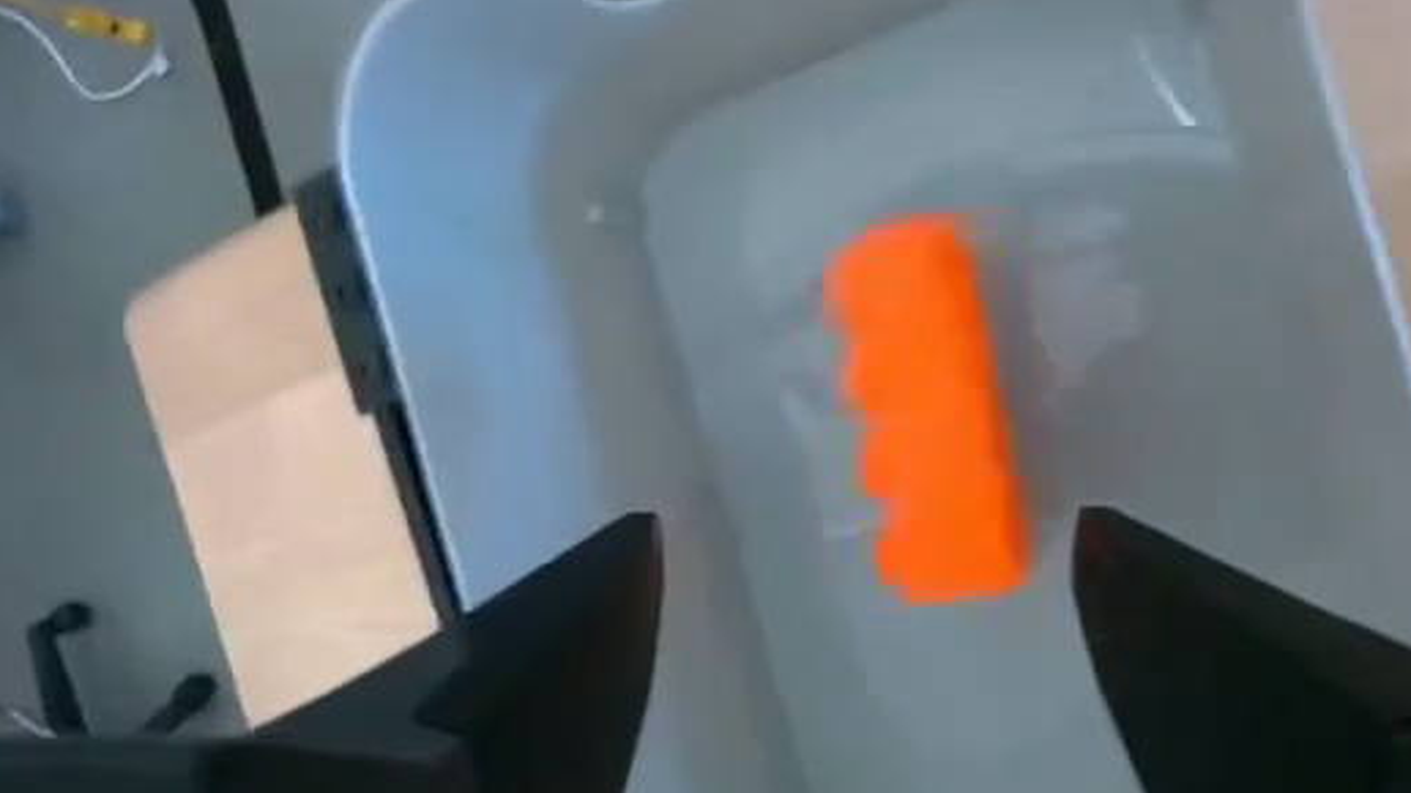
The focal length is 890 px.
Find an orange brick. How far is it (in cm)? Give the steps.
Pixel: (931, 444)
Endpoints: (889, 224), (966, 596)
Size in pixels = √((966 - 889)² + (596 - 224)²) = 380 px
Physical size ≈ 7.0 cm
Distance = focal length · physical size / size in pixels = 890 · 7.0 / 380 = 16.4 cm
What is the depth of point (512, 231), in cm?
18.6
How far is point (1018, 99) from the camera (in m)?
0.178
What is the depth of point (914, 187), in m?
0.186
